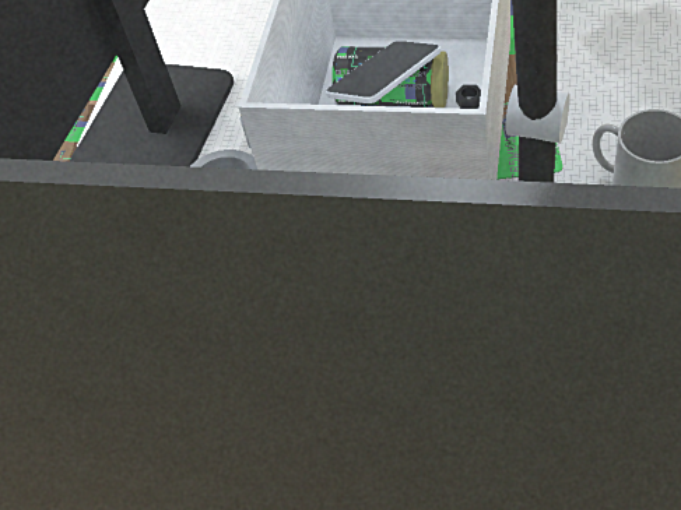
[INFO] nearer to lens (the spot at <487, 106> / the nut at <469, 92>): spot at <487, 106>
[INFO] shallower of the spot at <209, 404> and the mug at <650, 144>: spot at <209, 404>
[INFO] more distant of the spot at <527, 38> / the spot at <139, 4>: spot at <139, 4>
